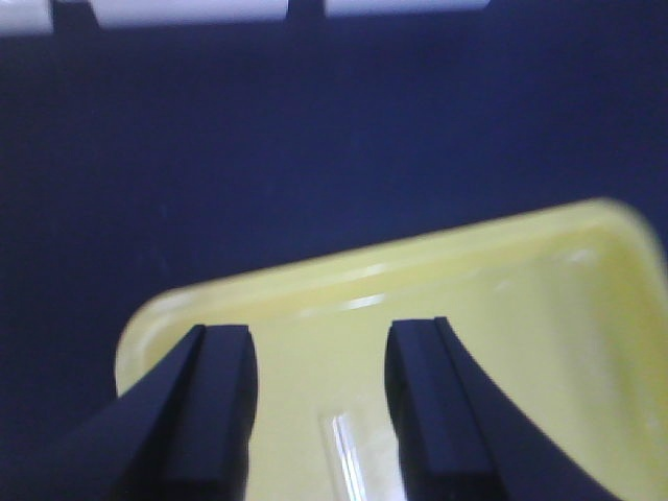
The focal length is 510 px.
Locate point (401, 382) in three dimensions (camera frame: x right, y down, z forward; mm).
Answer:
(14, 28, 94)

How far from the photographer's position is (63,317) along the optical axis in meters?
0.291

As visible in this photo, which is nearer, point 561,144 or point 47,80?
point 47,80

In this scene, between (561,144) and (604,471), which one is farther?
(561,144)

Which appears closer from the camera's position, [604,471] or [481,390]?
[481,390]

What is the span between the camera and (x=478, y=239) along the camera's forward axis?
12.13 inches

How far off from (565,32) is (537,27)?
2.3 cm

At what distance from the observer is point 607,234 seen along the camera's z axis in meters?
0.332

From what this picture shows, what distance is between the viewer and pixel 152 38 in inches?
13.78

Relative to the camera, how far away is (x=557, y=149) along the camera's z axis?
0.370 meters

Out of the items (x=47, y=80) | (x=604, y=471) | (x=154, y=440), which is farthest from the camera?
(x=47, y=80)

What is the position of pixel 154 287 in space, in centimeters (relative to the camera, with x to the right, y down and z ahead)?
(-9.9, 3.5, 30.1)

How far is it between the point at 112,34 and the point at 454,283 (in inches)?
10.99

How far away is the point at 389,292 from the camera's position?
0.319m

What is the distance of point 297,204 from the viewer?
329 mm

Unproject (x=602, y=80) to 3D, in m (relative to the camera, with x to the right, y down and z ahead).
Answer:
(0.211, -0.112, 0.395)

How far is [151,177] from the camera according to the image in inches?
12.66

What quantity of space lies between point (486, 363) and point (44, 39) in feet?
1.152

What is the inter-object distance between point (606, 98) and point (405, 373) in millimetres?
380

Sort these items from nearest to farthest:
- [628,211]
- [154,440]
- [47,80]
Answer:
[154,440]
[47,80]
[628,211]

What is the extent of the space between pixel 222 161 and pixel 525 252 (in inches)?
8.04

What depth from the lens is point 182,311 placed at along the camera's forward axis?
272 millimetres

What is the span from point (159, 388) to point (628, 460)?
333mm
